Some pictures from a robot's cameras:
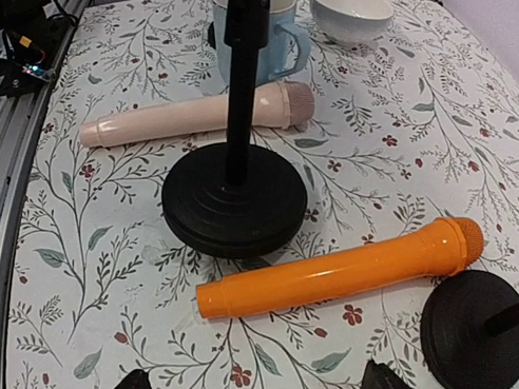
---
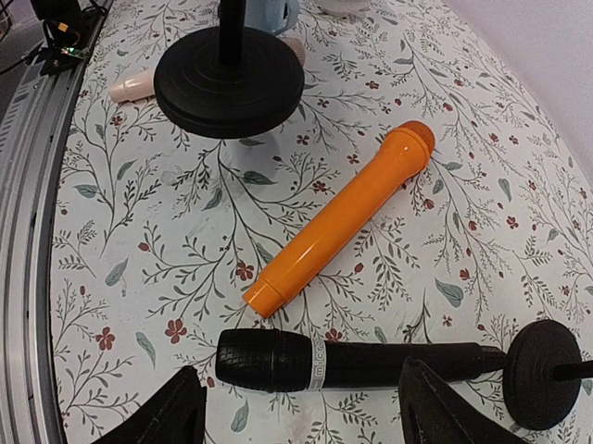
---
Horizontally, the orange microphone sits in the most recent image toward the right.
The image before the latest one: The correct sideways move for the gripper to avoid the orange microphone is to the left.
